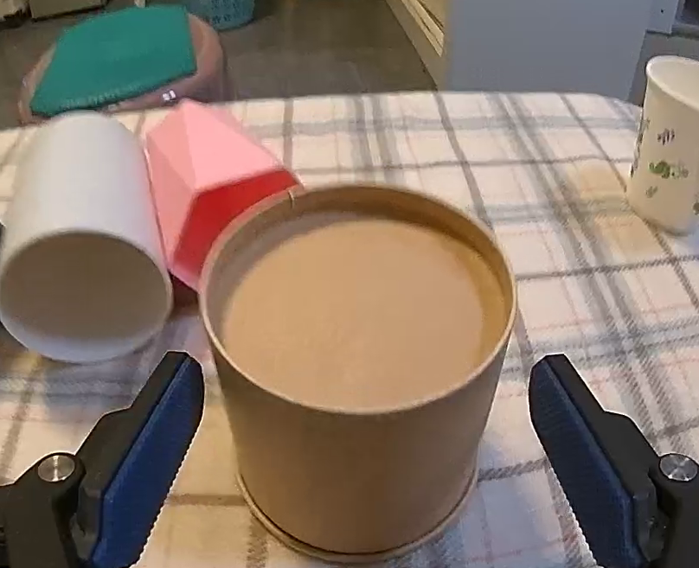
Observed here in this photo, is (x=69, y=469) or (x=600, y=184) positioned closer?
(x=69, y=469)

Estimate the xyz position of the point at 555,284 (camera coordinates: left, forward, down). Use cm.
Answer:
(-9.6, 23.7, 0.2)

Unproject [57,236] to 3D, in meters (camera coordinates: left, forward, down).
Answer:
(0.100, 0.162, -0.014)

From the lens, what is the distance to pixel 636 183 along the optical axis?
265 mm

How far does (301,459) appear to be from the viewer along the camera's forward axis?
11.4 centimetres

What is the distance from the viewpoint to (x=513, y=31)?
1.227 meters

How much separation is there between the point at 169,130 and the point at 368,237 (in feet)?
0.479

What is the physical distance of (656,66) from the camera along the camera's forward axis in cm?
23.4

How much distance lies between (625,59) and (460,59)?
524 millimetres

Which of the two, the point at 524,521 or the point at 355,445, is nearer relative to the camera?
the point at 355,445

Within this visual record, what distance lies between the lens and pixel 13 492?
6.8 cm

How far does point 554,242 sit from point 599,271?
28mm

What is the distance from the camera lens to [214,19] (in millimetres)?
1745

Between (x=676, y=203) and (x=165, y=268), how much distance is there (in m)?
0.253

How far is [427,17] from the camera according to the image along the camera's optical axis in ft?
5.002

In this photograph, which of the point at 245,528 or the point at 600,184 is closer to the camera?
the point at 245,528

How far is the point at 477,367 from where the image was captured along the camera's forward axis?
110 mm

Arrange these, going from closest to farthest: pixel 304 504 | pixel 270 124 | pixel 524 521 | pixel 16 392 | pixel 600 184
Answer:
pixel 304 504
pixel 524 521
pixel 16 392
pixel 600 184
pixel 270 124

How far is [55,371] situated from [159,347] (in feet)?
0.161

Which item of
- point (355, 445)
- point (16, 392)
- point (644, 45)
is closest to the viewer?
point (355, 445)

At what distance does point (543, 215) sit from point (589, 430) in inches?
8.11

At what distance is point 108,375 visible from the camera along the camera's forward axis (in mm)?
203

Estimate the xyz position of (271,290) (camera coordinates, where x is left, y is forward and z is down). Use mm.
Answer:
(19, 130, 2)
